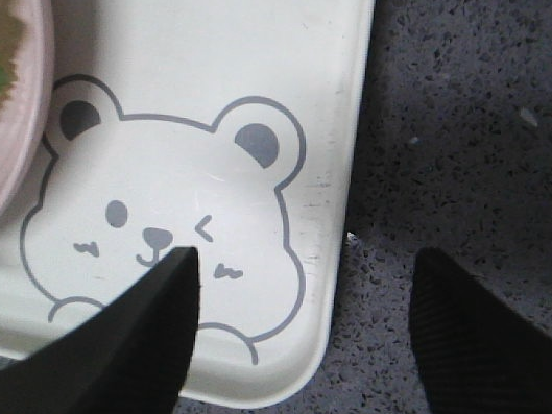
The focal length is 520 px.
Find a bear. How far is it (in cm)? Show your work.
Pixel: (136, 186)
Endpoints: (41, 185), (289, 236)
Size in the image = √((289 - 41)² + (236 - 185)²) = 253 px
True size ≈ 10.1 cm
Depth = focal length · true size / size in the image = 520 · 10.1 / 253 = 20.8 cm
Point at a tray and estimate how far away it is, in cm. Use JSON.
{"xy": [212, 40], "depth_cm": 18.2}
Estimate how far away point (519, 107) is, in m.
0.168
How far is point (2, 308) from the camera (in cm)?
21.3
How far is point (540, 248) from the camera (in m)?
0.174
